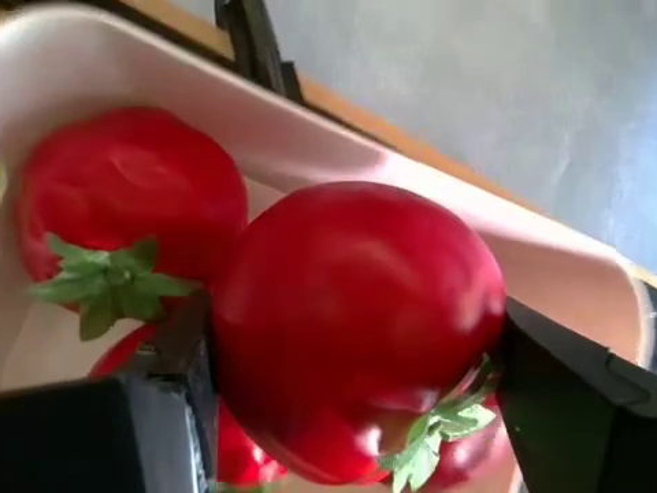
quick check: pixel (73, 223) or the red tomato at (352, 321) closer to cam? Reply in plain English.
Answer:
In this photo, of pixel (73, 223) and the red tomato at (352, 321), the one closer to the camera is the red tomato at (352, 321).
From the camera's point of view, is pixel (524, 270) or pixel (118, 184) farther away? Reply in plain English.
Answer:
Checking pixel (118, 184) against pixel (524, 270), the farther from the camera turns out to be pixel (524, 270).
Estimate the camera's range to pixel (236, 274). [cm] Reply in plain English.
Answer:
The distance from the camera to pixel (236, 274) comes out to 8.5 centimetres.
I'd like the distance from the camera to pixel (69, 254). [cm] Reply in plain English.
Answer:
Pixel (69, 254) is at a depth of 12.2 centimetres.
